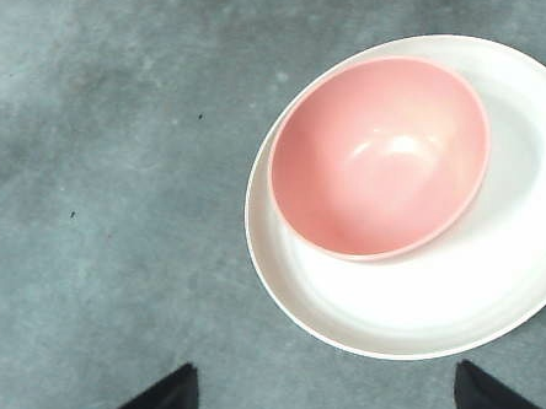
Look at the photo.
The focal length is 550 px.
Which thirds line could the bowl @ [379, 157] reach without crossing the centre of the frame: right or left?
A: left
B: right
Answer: B
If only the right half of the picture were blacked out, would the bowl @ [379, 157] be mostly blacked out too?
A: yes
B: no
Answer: A
